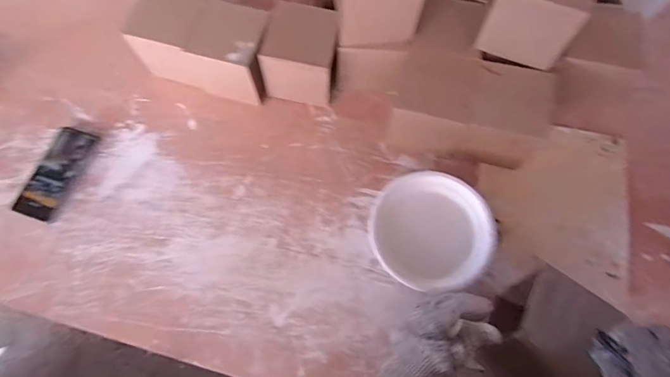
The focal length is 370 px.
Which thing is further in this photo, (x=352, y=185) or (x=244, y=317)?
(x=352, y=185)

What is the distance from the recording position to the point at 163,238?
588 mm

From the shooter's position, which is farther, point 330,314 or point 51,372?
point 51,372

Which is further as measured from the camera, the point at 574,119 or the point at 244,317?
the point at 574,119

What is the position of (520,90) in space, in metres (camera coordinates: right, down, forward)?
(0.264, -0.139, 0.527)

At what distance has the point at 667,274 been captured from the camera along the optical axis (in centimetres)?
54.6

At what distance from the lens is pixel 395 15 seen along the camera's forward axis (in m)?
0.536

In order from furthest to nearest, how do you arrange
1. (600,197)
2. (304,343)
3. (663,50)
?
(663,50), (600,197), (304,343)

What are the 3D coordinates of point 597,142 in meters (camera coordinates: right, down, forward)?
(0.438, -0.077, 0.618)

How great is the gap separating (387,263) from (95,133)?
54.9 centimetres

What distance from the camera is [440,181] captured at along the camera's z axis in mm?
556

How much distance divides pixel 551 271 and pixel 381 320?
9.21 inches

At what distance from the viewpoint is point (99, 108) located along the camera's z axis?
0.672 meters

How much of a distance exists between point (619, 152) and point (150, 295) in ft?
2.552

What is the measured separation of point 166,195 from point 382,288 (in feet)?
1.248

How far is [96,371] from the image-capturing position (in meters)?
1.180

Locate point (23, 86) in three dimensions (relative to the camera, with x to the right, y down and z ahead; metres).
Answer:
(-0.575, -0.187, 0.684)

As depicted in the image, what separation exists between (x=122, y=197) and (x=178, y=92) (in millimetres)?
213

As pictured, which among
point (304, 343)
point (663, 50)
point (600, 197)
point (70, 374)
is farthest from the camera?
point (70, 374)

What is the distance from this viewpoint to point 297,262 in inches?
22.38

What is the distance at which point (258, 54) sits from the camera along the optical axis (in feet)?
1.904

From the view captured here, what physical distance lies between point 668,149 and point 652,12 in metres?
0.266

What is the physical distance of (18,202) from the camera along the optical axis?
0.605 m
